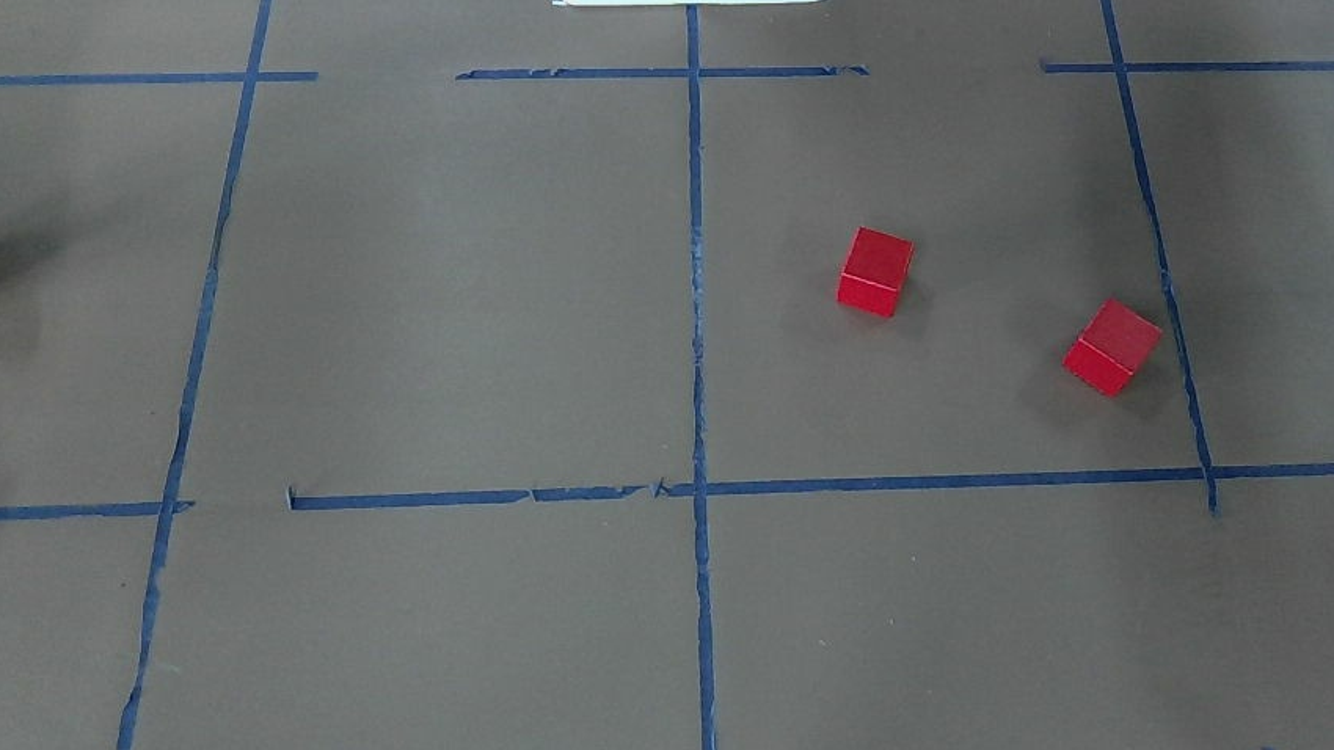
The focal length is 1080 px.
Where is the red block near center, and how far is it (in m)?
(874, 273), 0.863 m
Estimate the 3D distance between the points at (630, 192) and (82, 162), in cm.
46.9
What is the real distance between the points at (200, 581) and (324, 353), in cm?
19.3
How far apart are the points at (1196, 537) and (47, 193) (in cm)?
98.7
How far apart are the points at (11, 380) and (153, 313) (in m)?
0.111
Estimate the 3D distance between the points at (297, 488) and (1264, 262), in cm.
81.5
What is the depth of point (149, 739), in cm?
75.0
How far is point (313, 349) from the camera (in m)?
0.869
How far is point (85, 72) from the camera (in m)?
0.971
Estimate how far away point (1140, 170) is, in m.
0.974
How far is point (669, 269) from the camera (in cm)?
91.2
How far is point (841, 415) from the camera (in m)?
0.870
